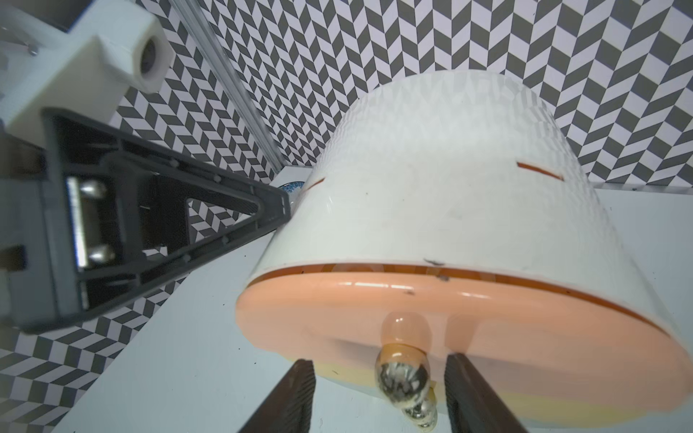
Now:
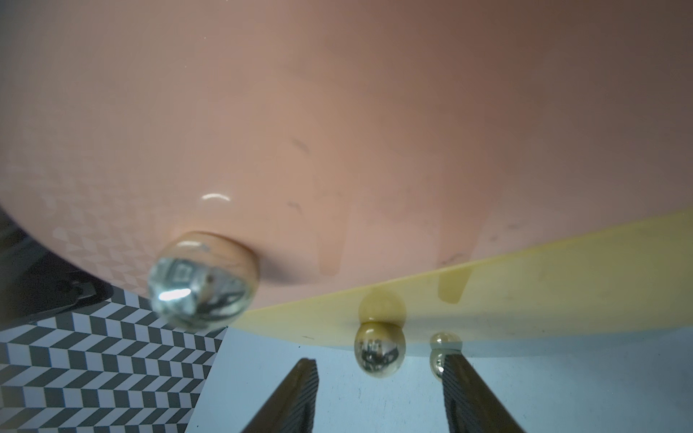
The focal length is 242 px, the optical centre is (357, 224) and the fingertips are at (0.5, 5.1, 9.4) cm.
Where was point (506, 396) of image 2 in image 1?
out of view
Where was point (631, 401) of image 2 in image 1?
out of view
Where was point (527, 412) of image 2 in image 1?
out of view
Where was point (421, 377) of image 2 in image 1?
[384, 418]
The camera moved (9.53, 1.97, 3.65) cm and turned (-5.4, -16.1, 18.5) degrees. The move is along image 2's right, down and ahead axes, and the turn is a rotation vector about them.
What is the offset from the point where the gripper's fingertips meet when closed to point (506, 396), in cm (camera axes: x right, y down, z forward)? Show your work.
Same point in image 1: out of view, so can't triangulate
Depth by eye ~ 17.1 cm
Right of the camera ~ 10.5 cm
Down from the camera ~ 11.4 cm
From the fingertips = (right, down, depth) - fingertips = (10.5, 11.4, 17.1) - (0.5, 5.1, 9.4) = (10.0, 6.3, 7.7) cm
Between the fingers? no
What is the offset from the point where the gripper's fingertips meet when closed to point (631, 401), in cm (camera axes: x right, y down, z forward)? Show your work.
Same point in image 1: out of view, so can't triangulate
Depth by eye ~ 13.7 cm
Right of the camera ~ 15.6 cm
Down from the camera ~ 9.4 cm
From the fingertips = (right, down, depth) - fingertips = (15.6, 9.4, 13.7) - (0.5, 5.1, 9.4) = (15.1, 4.3, 4.3) cm
Between the fingers? no
